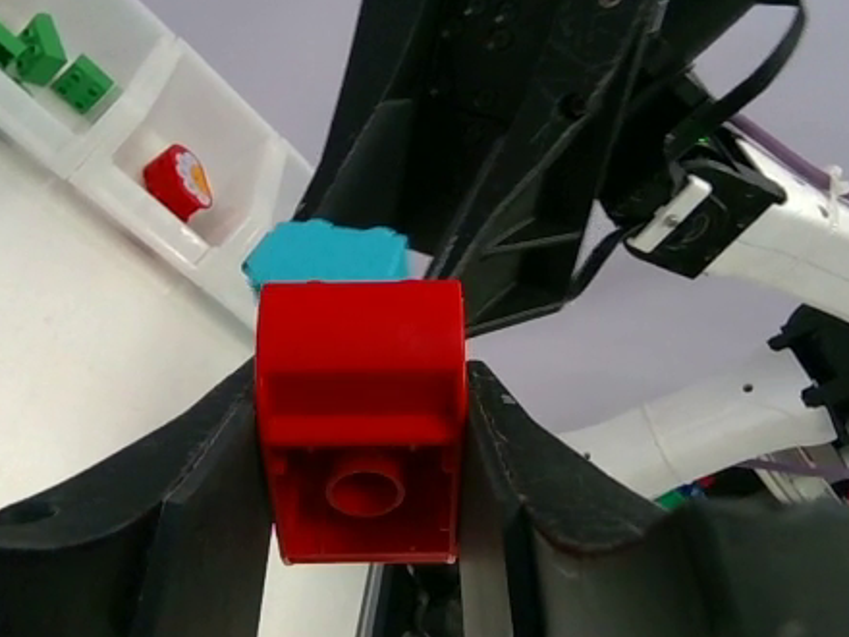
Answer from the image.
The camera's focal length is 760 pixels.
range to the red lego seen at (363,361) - 11.0cm
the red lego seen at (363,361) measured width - 3.1cm
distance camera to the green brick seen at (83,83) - 56.9cm
